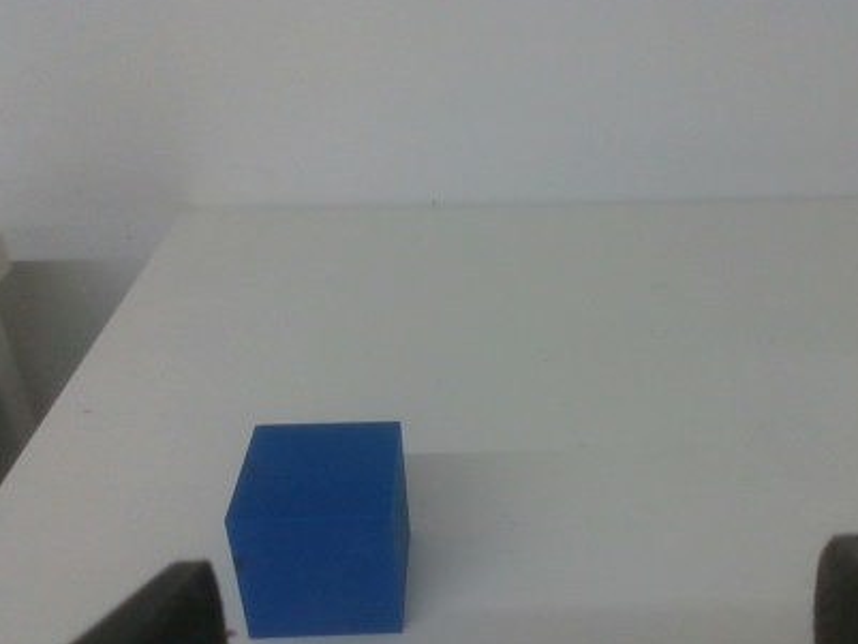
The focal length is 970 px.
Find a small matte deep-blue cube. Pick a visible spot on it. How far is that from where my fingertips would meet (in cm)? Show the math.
Where the fingertips would meet: pixel (537, 607), depth ≈ 11.9 cm
Small matte deep-blue cube: pixel (319, 527), depth ≈ 30.0 cm
Ahead = object depth − fingertip depth = 30.0 − 11.9 = 18.1 cm
Right of the fingertips ≈ -6.2 cm
Down from the fingertips ≈ 1.9 cm
Total distance = √(ahead² + right² + down²) = √(18.1² + (-6.2)² + 1.9²) = 19.2 cm
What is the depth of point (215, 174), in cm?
62.8
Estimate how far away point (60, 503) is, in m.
0.386
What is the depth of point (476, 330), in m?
0.496
